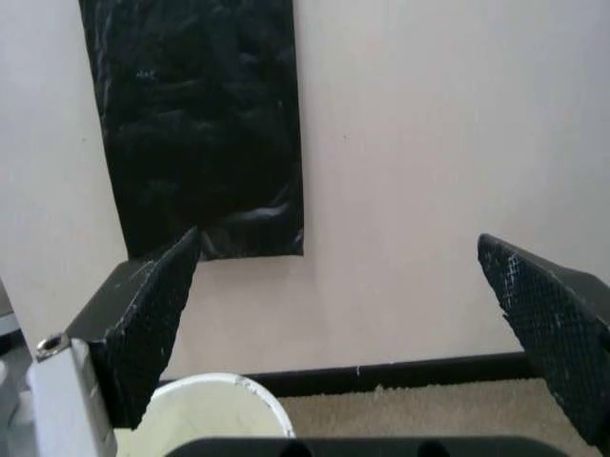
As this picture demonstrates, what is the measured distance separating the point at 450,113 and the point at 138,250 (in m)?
0.58

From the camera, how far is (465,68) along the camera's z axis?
511 mm

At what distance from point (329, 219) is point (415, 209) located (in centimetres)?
16.2

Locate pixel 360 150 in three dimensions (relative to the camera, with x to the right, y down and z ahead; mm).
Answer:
(105, -104, 557)

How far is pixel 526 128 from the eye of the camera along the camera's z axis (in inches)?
20.91

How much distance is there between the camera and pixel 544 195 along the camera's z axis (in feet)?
1.84

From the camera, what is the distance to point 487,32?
0.49 m

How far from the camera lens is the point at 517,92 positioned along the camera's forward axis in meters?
0.52

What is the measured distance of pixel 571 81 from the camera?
1.667ft

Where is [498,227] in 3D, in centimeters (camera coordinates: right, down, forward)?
(37.1, -0.1, 58.3)

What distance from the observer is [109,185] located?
0.60 meters

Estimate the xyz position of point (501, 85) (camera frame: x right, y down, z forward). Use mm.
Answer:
(334, -180, 515)

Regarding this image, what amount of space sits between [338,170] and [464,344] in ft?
1.31

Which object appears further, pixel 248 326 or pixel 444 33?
pixel 248 326

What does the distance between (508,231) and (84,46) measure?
810 millimetres

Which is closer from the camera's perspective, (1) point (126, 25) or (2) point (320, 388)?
(1) point (126, 25)

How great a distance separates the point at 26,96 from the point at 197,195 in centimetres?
35.3

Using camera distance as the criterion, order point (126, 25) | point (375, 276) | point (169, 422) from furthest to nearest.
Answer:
1. point (375, 276)
2. point (126, 25)
3. point (169, 422)

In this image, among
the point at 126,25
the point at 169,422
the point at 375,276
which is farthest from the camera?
the point at 375,276

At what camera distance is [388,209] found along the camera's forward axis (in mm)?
585

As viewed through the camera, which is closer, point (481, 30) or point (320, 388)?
point (481, 30)

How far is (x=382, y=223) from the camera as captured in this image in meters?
0.59

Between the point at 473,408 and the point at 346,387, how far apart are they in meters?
0.26
